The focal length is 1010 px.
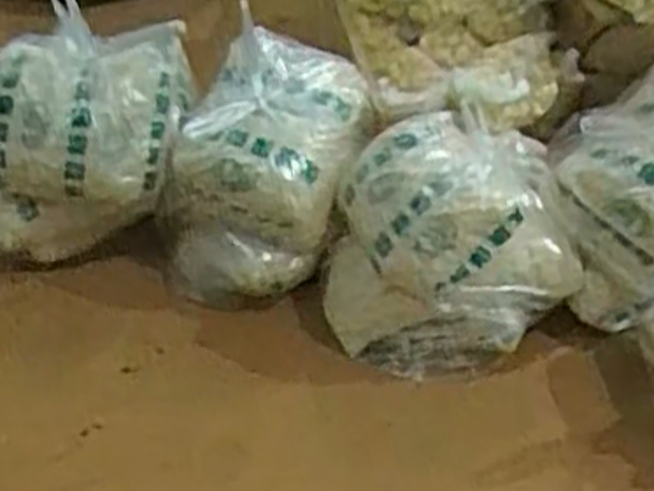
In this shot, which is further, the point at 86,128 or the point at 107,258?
the point at 107,258

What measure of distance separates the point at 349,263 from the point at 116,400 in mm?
388

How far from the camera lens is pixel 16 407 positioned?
56.07 inches

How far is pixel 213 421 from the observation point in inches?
55.46

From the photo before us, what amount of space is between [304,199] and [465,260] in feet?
0.783

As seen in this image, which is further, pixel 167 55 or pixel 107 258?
pixel 107 258

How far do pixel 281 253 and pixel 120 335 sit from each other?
0.899ft

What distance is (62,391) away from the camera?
144.2 centimetres

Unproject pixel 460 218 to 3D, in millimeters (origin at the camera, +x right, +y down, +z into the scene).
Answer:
(164, -33, 1255)

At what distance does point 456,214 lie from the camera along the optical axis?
49.23 inches

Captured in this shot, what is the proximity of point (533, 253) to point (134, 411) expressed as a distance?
0.596 meters

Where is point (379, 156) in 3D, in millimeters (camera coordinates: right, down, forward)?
(71, -120, 1381)

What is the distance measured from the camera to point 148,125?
4.574ft

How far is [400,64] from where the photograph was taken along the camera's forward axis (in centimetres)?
147.8

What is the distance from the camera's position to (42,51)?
1.406 m

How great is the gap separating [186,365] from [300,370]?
17.0 cm

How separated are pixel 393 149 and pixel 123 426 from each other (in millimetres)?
540

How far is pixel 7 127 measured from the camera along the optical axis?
1.412m

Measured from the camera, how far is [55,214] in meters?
1.490

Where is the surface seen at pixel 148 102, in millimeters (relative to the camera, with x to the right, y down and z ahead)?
(-250, -199, 1409)
